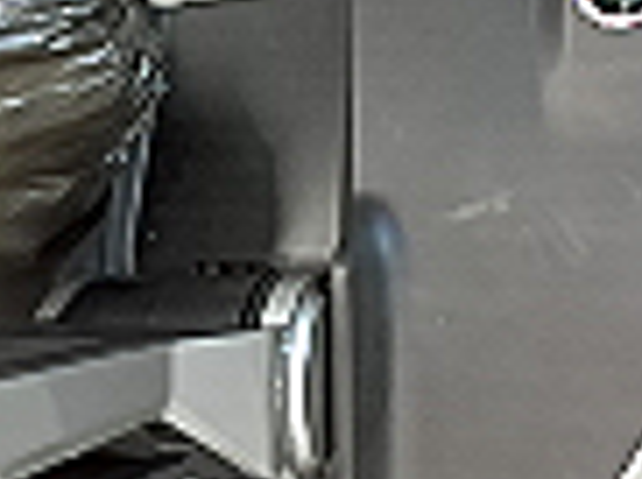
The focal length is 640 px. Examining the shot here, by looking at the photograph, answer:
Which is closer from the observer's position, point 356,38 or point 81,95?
point 81,95

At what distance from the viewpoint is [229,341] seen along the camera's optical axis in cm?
29.4

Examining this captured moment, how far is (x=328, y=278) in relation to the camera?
0.377 m

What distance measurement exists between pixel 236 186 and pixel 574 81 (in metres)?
0.248

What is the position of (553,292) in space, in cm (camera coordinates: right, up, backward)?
(13.7, -3.1, -38.0)

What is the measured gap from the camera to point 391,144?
0.418 meters

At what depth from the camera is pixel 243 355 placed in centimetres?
30.1

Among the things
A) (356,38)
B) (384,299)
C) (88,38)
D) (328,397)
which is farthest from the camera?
(356,38)

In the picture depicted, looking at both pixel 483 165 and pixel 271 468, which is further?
pixel 483 165

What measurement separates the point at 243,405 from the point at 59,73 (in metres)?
0.182

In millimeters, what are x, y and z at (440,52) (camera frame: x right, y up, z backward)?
(79, 124, -418)

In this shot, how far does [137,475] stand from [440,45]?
0.364 metres

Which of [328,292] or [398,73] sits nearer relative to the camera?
[328,292]

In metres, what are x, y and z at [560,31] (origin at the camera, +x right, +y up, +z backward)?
(0.148, 0.129, -0.392)

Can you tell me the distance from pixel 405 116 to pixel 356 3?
92 millimetres

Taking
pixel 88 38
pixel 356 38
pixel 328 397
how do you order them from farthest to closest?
pixel 356 38 > pixel 328 397 > pixel 88 38

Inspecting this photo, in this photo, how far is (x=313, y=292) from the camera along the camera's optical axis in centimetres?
36.0

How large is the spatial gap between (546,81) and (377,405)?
0.739ft

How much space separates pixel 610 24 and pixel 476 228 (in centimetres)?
14.6

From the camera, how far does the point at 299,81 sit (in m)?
0.488

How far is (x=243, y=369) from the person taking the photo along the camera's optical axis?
0.300m

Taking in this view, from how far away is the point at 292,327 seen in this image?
1.107 ft

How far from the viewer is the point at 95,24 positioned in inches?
12.22
